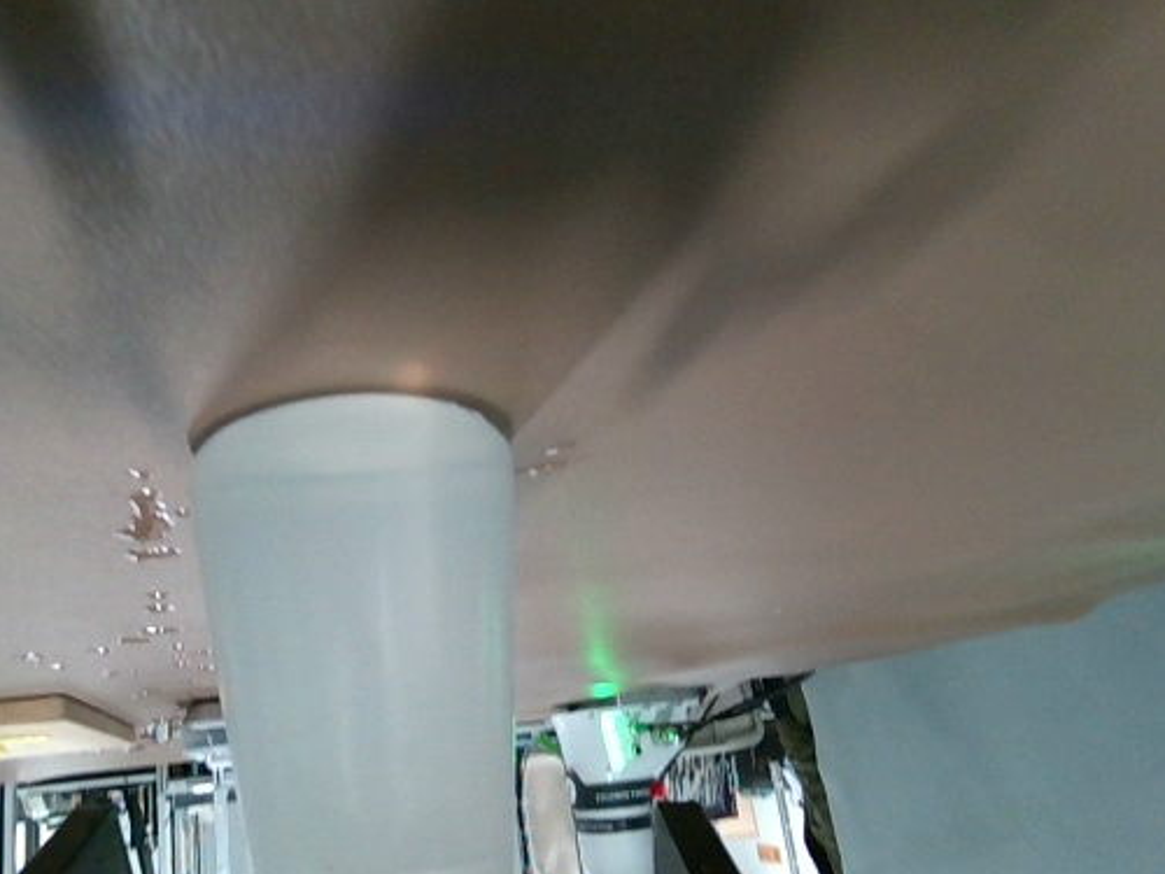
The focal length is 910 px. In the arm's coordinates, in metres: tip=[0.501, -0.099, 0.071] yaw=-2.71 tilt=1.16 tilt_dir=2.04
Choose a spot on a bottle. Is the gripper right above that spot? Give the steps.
Bottle: pixel (364, 693)
Where the gripper would land: (380, 670)
Error right in the image ≈ -0.003 m
Error up in the image ≈ -0.003 m
Image right, in the arm's axes = (cos(yaw), sin(yaw)) = (cos(-2.71), sin(-2.71)) = (-0.908, -0.418)
Image up, in the arm's axes = (-sin(yaw), cos(yaw)) = (0.418, -0.908)
Move = error right × image right + error up × image up = -0.003 × (-0.908, -0.418) + (-0.003) × (0.418, -0.908) = (0.001, 0.004) m
Target = tip + move = (0.501, -0.099) + (0.001, 0.004) = (0.502, -0.095) m
Distance to move = √(0.001² + 0.004²) = 0.004 m
Lined up (within 0.02 m)? 0.004 < 0.02, so yes
